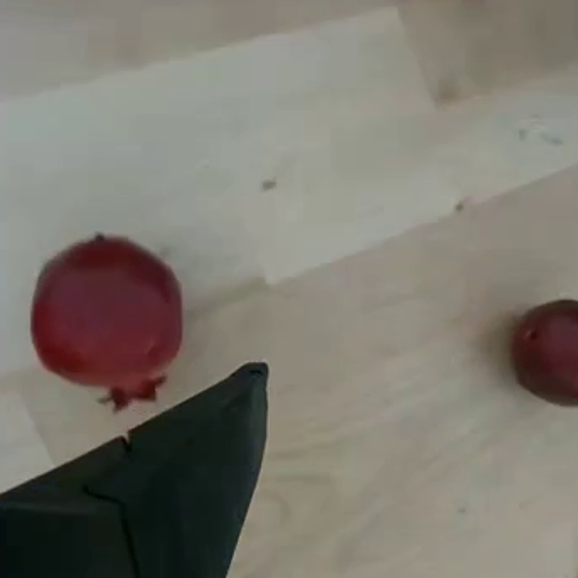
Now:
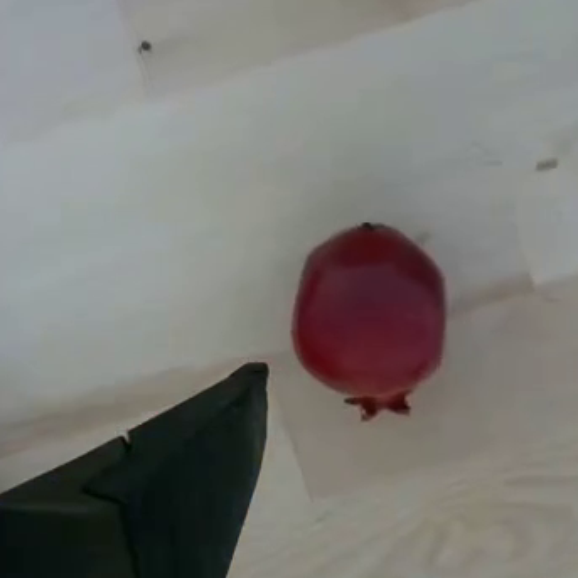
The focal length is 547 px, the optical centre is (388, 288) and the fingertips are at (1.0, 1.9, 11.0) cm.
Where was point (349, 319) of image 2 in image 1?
[83, 317]
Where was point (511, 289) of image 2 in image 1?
[250, 287]
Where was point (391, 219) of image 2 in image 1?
[130, 232]
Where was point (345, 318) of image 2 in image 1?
[79, 318]
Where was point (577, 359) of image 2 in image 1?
[310, 342]
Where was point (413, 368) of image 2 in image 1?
[150, 355]
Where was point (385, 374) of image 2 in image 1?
[122, 364]
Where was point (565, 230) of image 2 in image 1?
[290, 235]
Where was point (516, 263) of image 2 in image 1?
[252, 265]
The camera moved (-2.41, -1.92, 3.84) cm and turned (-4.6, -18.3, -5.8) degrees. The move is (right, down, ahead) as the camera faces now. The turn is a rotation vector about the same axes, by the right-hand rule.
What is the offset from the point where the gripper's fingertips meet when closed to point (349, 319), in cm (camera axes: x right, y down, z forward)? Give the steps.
Match in image 1: (83, 317)
Lens distortion: small
Without the rotation = (83, 317) rotated by (4.6, 18.3, 5.8) degrees = (284, 253)
Disparity in y = 253 − 319 = -66 px
Pixels from centre = 253 − 288 = -35 px
Depth = (focal length × move down − pixels from centre × move ahead) / disparity = (547 × (-1.92) − (-35) × 3.84) / (-66) = (-1050.24 − (-134.4)) / (-66) = -915.84 / (-66) = 13.9 cm
Right of the camera = (x − centre x) × depth / focal length = (349 − 388) × 13.9 / 547 = -1.0 cm
Down from the camera = (y − centre y) × depth / focal length = (319 − 288) × 13.9 / 547 = 0.8 cm
Offset = (right, down, depth) − fingertips = (-1.0, 0.8, 13.9) − (1.0, 1.9, 11.0) = (-2.0, -1.1, 2.9) cm
Is that point where the fingertips would close? no
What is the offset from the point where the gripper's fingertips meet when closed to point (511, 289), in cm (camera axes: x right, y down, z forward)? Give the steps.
Match in image 1: (250, 287)
Lens distortion: small
Without the rotation = (250, 287) rotated by (4.6, 18.3, 5.8) degrees = (430, 238)
Disparity in x = 430 − 511 = -81 px
Pixels from centre = 430 − 388 = 42 px
Depth = (focal length × move right − pixels from centre × move ahead) / disparity = (547 × (-2.41) − 42 × 3.84) / (-81) = (-1318.27 − 161.28) / (-81) = -1479.55 / (-81) = 18.3 cm
Right of the camera = (x − centre x) × depth / focal length = (511 − 388) × 18.3 / 547 = 4.1 cm
Down from the camera = (y − centre y) × depth / focal length = (289 − 288) × 18.3 / 547 = 0.0 cm
Offset = (right, down, depth) − fingertips = (4.1, 0.0, 18.3) − (1.0, 1.9, 11.0) = (3.1, -1.9, 7.3) cm
Is that point where the fingertips would close? no
